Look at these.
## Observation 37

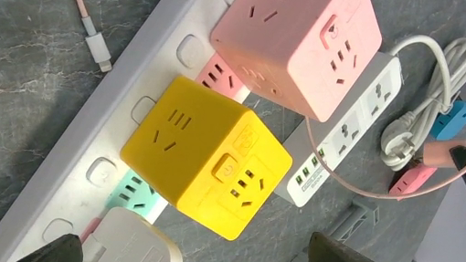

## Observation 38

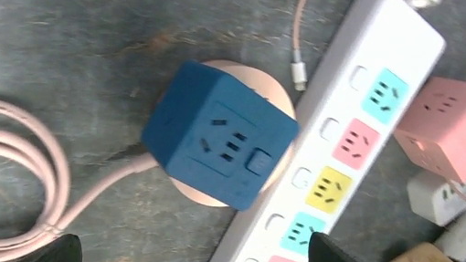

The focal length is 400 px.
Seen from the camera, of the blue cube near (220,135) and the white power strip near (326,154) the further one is the white power strip.
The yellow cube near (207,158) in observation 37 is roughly 57 millimetres across.
